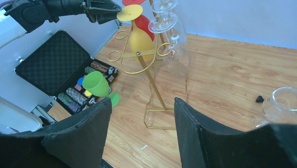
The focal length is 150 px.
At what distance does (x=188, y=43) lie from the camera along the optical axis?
2.468ft

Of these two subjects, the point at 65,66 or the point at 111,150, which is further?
the point at 65,66

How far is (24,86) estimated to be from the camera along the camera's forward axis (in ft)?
2.437

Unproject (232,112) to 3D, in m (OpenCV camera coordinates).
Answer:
(0.293, 0.100, 0.514)

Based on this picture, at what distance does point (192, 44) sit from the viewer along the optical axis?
74.2 centimetres

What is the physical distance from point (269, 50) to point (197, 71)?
290 millimetres

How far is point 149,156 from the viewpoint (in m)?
0.514

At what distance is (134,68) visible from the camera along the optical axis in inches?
30.11

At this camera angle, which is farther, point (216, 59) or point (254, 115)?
point (216, 59)

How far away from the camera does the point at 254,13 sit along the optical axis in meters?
0.556

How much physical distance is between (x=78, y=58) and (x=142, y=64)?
61.1 cm

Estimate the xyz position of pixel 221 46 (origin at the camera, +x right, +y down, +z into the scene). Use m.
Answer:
(0.339, -0.168, 0.682)

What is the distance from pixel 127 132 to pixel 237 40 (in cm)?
62.9

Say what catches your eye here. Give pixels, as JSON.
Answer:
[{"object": "clear glass", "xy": [280, 105]}]

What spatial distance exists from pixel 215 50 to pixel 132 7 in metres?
0.439

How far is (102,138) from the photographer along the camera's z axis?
0.121 meters

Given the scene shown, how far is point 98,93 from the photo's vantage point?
578 millimetres

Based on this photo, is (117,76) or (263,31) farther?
(117,76)
